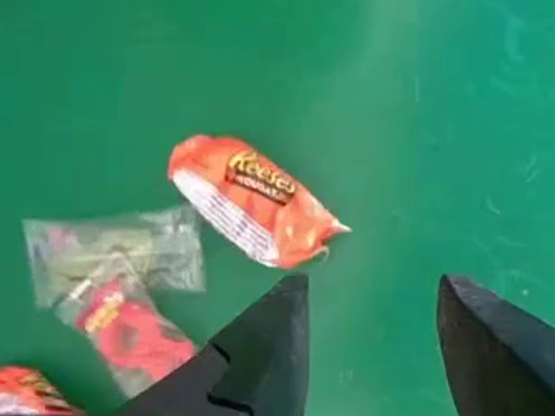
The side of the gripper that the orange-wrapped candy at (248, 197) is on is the left.
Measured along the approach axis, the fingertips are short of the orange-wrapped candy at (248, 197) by 0.117 m.
